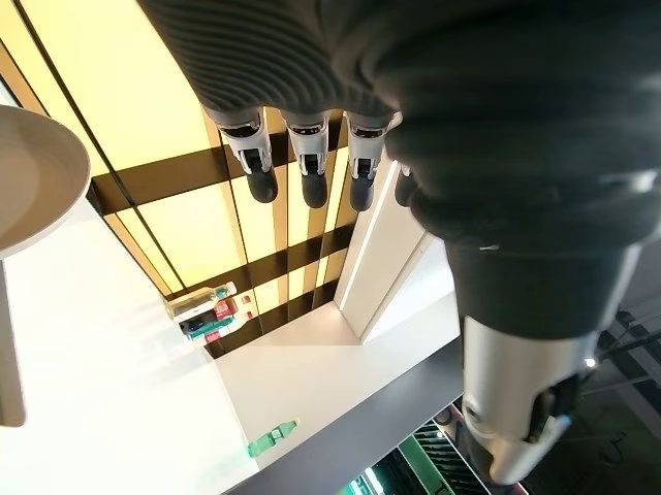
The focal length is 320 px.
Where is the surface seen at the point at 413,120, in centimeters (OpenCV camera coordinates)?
(1.4, -2.8, 6.0)

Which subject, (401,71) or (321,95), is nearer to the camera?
(401,71)

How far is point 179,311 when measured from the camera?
90.6cm

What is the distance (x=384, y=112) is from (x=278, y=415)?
140.6 centimetres

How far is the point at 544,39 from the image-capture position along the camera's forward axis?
0.044 meters

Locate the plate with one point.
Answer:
[31,175]

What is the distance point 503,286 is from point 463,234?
0.012 m

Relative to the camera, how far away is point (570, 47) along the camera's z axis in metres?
0.043

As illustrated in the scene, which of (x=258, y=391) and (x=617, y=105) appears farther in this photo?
(x=258, y=391)

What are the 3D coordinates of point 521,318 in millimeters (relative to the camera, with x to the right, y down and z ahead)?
(35, 10, 61)

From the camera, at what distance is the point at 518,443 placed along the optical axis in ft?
0.329

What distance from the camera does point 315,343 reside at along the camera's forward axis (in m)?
1.525

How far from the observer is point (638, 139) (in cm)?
4.8

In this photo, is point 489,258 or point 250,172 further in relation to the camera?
point 250,172

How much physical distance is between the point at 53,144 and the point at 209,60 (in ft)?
0.813

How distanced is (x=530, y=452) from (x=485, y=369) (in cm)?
4.4

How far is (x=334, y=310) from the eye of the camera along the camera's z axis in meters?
1.638

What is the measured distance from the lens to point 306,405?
1.365 metres
